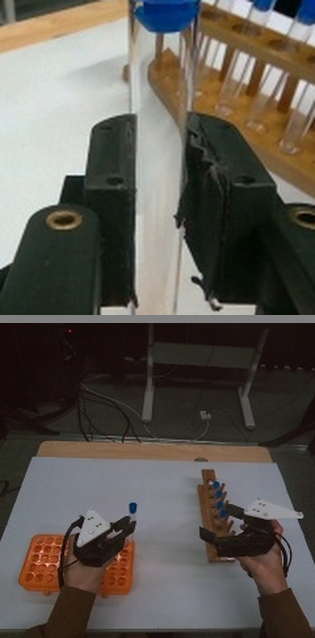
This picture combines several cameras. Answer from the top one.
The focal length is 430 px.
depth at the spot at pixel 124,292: 88 mm
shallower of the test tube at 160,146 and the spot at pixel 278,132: the test tube at 160,146
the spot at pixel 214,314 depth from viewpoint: 236 mm
